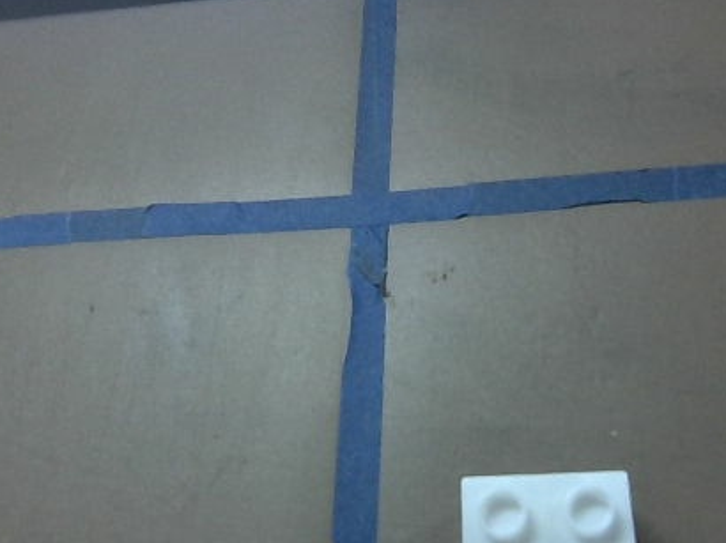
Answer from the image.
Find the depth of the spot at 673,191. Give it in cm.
about 19.9 cm

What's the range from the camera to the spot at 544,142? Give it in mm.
about 214 mm

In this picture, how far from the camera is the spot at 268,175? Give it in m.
about 0.228 m

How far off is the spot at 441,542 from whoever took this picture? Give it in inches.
about 6.7 in

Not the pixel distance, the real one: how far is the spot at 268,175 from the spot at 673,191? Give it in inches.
about 4.2 in

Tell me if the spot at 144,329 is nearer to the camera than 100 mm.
no

